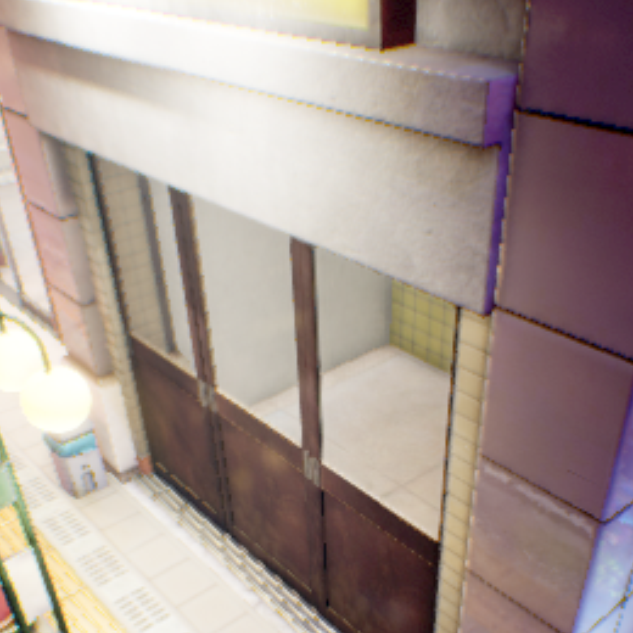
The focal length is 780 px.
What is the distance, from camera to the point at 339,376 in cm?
743

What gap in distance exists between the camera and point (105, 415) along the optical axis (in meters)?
5.80

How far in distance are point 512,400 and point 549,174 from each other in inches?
29.4

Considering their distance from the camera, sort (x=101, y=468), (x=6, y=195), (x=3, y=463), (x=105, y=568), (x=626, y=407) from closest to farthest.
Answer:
(x=626, y=407), (x=3, y=463), (x=105, y=568), (x=101, y=468), (x=6, y=195)

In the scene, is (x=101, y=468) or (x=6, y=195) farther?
(x=6, y=195)

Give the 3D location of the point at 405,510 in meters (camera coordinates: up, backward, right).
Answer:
(-1.46, -5.62, 0.66)

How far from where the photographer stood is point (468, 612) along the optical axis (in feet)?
10.3

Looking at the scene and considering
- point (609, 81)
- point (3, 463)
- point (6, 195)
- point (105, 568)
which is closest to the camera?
point (609, 81)

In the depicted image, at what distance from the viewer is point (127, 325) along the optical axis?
18.0 ft

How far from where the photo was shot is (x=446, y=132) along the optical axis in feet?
7.82

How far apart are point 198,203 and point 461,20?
3.67 metres

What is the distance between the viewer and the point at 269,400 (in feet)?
23.2

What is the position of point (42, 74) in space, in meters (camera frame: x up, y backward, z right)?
(1.24, -4.63, -1.48)

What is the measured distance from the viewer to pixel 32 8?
4.27 metres

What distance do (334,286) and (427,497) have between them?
7.43 feet

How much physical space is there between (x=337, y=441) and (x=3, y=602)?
2909 mm

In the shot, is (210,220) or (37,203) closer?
(37,203)

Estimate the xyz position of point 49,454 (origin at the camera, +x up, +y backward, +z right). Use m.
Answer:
(-1.18, -6.45, -2.22)

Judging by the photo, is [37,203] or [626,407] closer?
[626,407]

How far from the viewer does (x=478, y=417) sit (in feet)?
9.61

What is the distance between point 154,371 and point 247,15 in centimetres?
284

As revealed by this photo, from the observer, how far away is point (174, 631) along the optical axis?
4632mm

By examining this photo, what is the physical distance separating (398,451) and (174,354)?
1.95m
